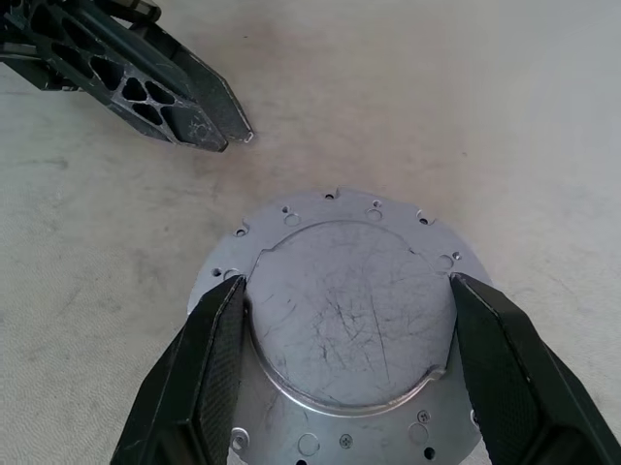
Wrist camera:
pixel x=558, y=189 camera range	18.3 centimeters
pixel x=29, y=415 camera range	12.0 centimeters
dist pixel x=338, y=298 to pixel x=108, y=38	9.7 centimeters
